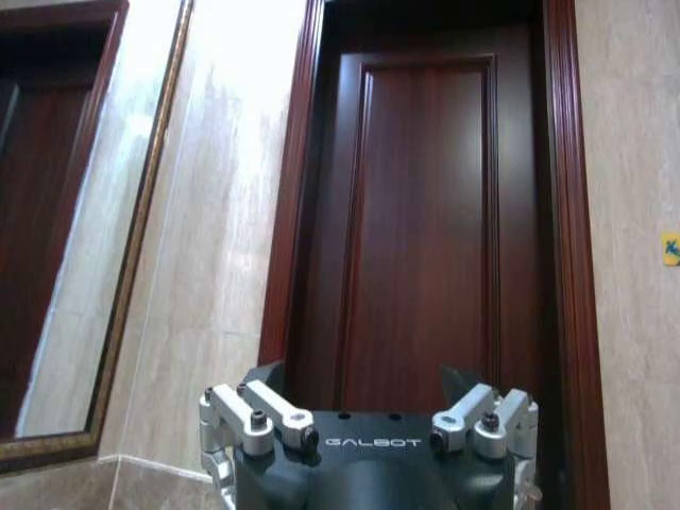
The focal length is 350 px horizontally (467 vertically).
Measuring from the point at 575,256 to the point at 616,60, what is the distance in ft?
1.457

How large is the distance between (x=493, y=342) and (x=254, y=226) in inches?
28.28

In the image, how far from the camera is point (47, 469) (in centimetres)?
75.1

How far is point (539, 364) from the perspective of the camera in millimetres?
868

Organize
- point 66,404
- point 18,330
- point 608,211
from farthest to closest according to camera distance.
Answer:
1. point 18,330
2. point 66,404
3. point 608,211

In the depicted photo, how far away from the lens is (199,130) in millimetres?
1157

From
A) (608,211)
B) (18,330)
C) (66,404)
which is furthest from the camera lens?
(18,330)

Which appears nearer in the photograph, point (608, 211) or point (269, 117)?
point (608, 211)

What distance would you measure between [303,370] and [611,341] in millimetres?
758

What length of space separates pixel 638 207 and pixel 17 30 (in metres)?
2.286

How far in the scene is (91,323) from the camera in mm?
1059

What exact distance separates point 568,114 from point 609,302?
0.373m

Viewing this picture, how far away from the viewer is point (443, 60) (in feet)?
3.702

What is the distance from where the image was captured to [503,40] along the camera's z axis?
3.593ft

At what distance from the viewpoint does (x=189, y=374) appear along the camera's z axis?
37.93 inches

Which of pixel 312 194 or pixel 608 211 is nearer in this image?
pixel 608 211

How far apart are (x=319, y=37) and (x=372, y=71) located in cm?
19.7

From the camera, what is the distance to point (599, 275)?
79.8 centimetres

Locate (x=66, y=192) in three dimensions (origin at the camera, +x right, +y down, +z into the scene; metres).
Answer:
(-1.023, -0.180, 1.268)

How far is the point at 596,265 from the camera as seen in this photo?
0.806 meters

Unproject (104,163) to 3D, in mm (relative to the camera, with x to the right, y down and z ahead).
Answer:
(-836, -249, 1204)

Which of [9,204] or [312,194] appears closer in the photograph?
[312,194]

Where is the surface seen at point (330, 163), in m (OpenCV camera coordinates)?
(-0.038, -0.232, 1.126)
